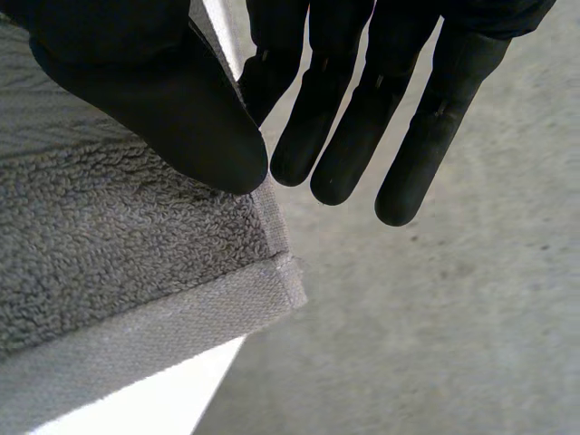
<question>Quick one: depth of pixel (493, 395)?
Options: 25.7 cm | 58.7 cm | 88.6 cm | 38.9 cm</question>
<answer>58.7 cm</answer>
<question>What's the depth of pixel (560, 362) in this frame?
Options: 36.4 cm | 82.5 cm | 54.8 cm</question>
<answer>54.8 cm</answer>
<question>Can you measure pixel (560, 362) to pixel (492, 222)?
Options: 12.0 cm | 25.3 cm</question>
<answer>25.3 cm</answer>
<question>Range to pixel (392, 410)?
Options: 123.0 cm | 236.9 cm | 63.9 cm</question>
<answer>63.9 cm</answer>
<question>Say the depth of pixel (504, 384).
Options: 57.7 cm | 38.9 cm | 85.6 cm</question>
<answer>57.7 cm</answer>
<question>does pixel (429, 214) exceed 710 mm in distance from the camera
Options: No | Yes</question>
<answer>No</answer>
